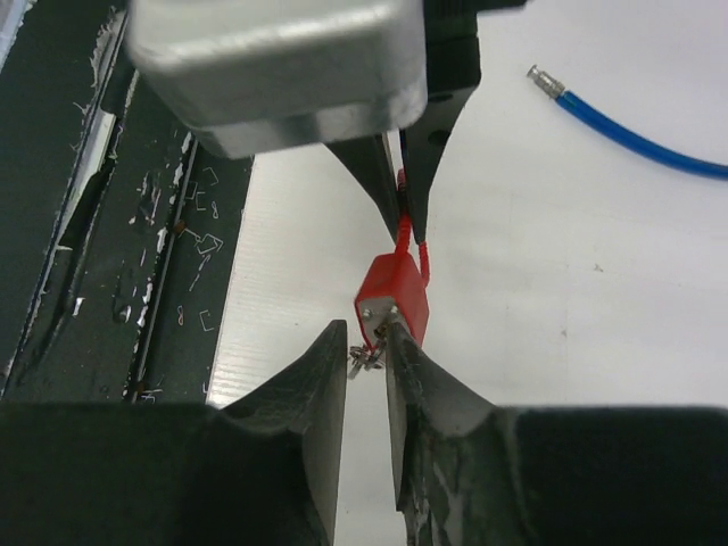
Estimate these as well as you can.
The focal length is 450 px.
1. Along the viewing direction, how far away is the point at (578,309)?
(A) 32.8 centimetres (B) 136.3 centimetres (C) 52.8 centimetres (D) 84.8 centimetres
(A)
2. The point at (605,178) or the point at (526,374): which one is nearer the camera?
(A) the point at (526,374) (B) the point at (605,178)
(A)
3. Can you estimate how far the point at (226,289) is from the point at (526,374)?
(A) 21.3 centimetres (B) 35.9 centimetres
(A)
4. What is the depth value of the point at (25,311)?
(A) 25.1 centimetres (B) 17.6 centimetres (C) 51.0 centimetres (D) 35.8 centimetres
(A)
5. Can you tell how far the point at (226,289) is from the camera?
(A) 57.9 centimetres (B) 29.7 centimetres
(B)
